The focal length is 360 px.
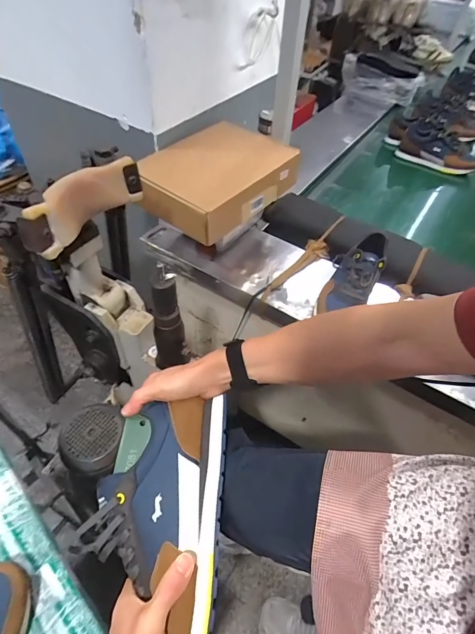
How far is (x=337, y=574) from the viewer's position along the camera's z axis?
0.366 metres

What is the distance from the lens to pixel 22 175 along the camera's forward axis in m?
1.248

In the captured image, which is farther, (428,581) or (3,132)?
(3,132)

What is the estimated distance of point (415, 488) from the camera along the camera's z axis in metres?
0.384

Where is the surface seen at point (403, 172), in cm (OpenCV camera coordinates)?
(61.4, -53.5, 132.8)

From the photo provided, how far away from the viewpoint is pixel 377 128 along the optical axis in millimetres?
1507

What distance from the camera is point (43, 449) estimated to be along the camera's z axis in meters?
1.328

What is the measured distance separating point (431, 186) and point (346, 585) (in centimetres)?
137.9

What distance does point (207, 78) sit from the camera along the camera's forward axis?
106.4 centimetres

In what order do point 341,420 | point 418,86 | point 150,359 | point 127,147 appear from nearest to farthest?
1. point 150,359
2. point 127,147
3. point 341,420
4. point 418,86

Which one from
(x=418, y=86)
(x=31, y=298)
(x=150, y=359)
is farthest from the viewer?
(x=418, y=86)

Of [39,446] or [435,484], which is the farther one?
[39,446]

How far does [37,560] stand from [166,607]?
0.293m

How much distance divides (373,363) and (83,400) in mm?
1387

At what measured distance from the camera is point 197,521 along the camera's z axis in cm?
37.7

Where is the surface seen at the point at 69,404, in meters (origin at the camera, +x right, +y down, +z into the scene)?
(-0.683, 0.355, 1.457)

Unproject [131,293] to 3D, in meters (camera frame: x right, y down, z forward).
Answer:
(-0.218, -0.049, 0.737)

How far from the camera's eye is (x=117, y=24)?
2.263ft

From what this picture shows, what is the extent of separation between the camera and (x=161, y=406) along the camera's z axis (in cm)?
45.8

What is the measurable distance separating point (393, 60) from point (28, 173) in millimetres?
1674

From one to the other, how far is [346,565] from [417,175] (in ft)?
4.500

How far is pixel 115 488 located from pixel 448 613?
0.369 meters

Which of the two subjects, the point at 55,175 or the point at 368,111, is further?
the point at 368,111
